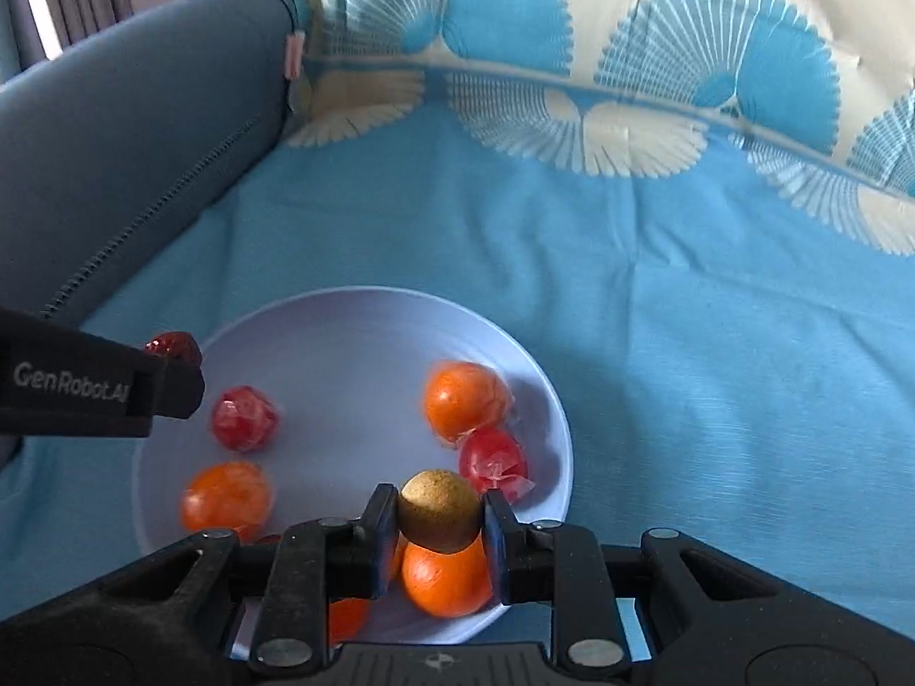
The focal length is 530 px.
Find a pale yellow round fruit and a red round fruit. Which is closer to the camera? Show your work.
Pale yellow round fruit: at (440, 506), depth ≈ 12.7 cm
Red round fruit: at (244, 417), depth ≈ 23.1 cm
Comparison: 12.7 < 23.1
Closer: pale yellow round fruit
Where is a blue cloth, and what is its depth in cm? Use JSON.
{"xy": [790, 391], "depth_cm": 26.5}
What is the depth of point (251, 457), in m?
0.241
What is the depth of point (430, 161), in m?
0.431
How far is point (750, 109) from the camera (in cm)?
42.1
